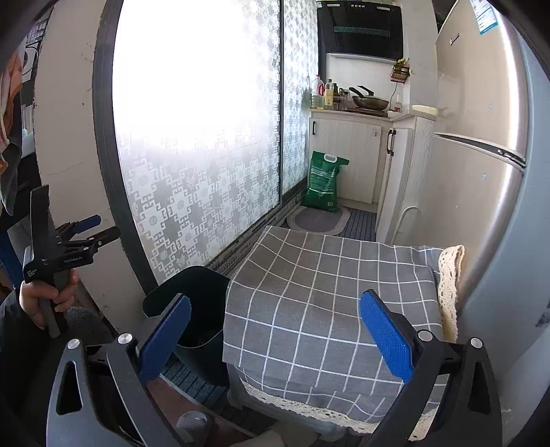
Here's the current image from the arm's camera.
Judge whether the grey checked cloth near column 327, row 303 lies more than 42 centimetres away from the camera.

no

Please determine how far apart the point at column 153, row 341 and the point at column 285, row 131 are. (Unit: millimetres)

1321 millimetres or so.

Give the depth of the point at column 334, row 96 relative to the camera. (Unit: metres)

That's 1.310 metres.

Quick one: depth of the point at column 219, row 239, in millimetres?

Depth: 826 millimetres.

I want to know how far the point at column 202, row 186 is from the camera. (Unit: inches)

It's about 26.1 inches away.

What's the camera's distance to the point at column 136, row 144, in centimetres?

Maybe 40.1 centimetres.

